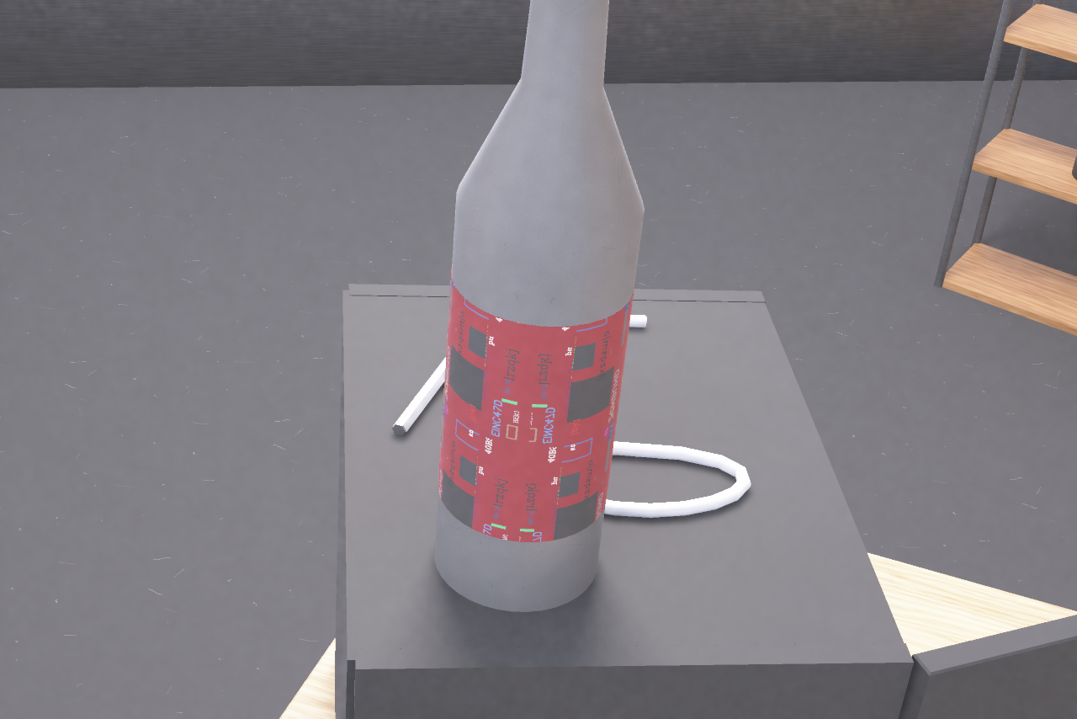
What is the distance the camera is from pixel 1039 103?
3.56 meters

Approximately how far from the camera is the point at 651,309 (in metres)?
0.97

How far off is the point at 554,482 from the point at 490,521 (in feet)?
0.11

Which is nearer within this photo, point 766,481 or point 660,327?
point 766,481

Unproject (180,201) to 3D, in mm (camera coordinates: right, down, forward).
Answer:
(-618, -272, 2891)

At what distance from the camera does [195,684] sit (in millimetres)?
1934

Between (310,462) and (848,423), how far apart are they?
799 millimetres

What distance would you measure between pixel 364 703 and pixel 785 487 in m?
0.25

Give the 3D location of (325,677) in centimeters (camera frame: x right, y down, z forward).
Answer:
(-14.0, 20.9, 110.2)

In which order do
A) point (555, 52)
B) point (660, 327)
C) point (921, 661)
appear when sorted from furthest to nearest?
point (660, 327), point (921, 661), point (555, 52)

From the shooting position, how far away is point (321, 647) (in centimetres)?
200.2

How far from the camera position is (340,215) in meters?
2.90

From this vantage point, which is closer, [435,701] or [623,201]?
[623,201]

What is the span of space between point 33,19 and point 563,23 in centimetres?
275.1

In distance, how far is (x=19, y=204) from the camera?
2837 millimetres

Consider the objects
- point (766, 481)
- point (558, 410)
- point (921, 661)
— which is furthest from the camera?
point (766, 481)

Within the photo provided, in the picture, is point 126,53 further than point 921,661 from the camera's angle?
Yes

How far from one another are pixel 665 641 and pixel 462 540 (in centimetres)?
9.9

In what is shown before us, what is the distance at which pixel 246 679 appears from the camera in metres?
1.95

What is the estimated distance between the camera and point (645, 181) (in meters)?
3.10

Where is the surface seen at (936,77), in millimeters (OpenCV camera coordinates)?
(857, -609, 3609)

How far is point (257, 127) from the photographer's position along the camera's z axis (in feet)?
10.35

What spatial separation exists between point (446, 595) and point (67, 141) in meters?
2.49
